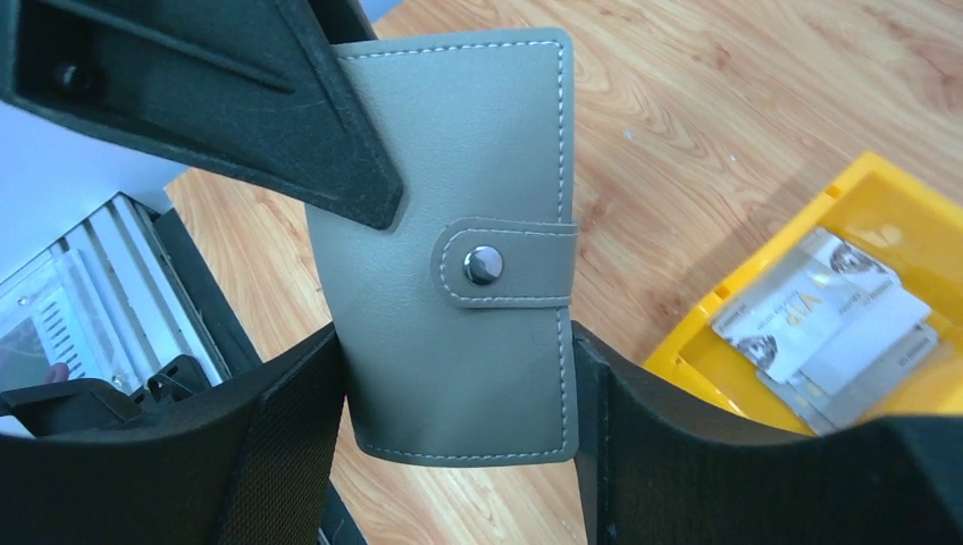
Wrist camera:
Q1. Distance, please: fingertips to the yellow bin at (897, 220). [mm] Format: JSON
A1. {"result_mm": 295}

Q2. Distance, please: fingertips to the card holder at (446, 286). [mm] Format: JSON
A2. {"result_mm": 35}

